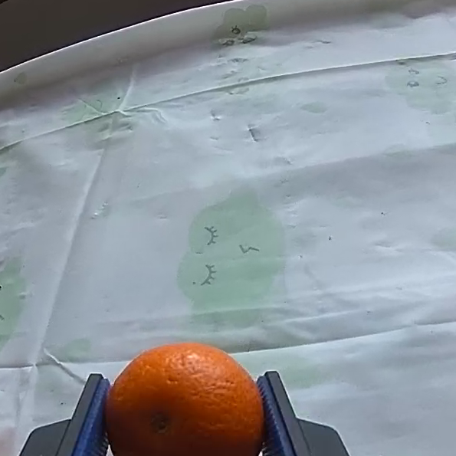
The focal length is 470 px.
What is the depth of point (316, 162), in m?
0.215
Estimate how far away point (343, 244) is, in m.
0.180
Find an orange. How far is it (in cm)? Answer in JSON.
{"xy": [184, 418], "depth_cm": 9.6}
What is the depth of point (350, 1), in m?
0.309
